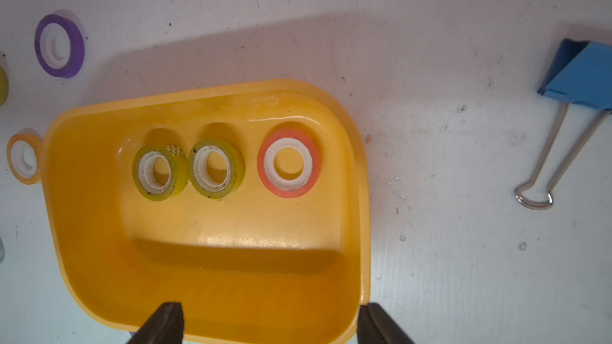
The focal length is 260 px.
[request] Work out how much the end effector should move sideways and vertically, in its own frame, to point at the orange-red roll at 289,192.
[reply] Shift 0.7 cm to the right and 2.4 cm down.
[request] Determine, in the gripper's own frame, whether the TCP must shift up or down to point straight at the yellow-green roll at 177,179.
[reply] Shift down.
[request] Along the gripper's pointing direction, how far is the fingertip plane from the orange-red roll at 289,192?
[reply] The orange-red roll at 289,192: 12.3 cm.
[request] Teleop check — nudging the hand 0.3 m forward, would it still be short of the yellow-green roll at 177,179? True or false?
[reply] False
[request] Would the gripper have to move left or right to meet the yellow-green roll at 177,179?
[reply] The answer is left.
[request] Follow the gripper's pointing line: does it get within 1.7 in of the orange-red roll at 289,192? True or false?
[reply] True
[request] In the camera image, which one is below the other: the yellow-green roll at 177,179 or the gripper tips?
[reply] The gripper tips appear below the yellow-green roll at 177,179 in the camera image.
